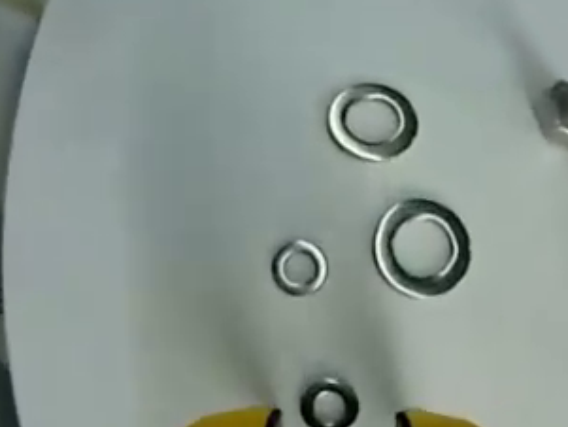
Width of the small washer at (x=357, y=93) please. ~0.035 meters
